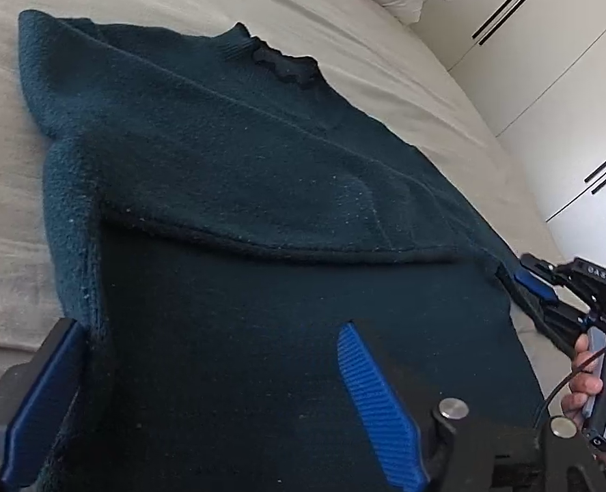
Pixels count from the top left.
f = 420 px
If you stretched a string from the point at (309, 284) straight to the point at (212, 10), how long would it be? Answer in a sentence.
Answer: The 3D distance between the point at (309, 284) and the point at (212, 10) comes to 30.8cm.
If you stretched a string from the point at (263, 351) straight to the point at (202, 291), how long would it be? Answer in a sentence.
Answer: The 3D distance between the point at (263, 351) and the point at (202, 291) comes to 4.0cm.
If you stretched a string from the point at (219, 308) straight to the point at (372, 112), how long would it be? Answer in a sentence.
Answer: The 3D distance between the point at (219, 308) and the point at (372, 112) comes to 39.6cm.
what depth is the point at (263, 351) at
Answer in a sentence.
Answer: The camera is separated from the point at (263, 351) by 18.8cm.
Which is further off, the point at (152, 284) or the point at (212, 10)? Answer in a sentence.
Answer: As for the point at (152, 284) and the point at (212, 10), the farther away is the point at (212, 10).
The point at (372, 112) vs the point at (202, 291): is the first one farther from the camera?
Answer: yes
